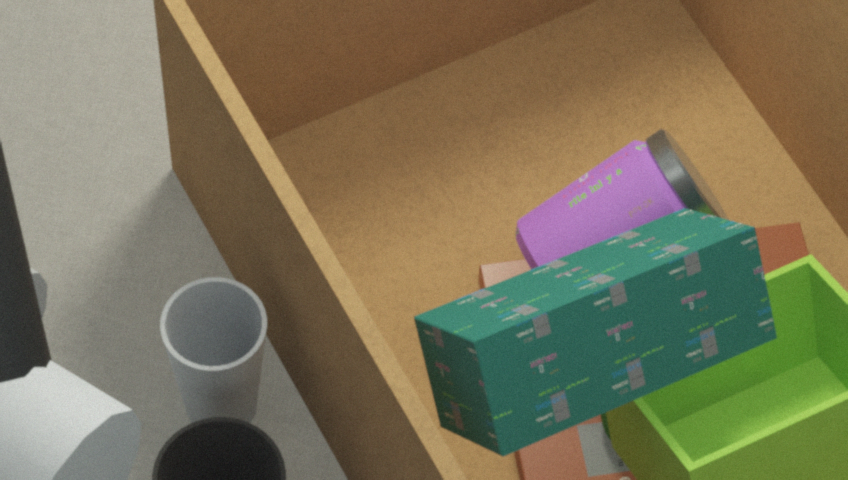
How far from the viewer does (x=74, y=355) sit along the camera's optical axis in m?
1.671

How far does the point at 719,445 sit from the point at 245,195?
33.4cm

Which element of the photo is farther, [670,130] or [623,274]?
[670,130]

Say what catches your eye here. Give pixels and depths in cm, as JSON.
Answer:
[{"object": "cup", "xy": [216, 338], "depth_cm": 162.5}]

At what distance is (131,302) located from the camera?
1692 mm

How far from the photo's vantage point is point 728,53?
5.863 ft

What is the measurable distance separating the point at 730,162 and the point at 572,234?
0.210 metres

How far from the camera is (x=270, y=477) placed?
1.567m

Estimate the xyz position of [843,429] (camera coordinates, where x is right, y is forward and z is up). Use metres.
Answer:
(0.247, 1.477, -0.111)

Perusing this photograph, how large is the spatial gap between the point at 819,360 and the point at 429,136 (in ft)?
1.082

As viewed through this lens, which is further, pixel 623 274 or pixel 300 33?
pixel 300 33

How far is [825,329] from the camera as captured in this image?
5.176 feet

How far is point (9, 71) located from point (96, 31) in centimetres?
6.9

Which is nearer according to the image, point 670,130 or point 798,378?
point 798,378

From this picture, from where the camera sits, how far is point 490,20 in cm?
177.6

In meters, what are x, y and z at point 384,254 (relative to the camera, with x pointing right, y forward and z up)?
(-0.027, 1.713, -0.010)

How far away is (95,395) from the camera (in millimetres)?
1158

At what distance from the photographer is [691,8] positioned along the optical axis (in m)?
1.815
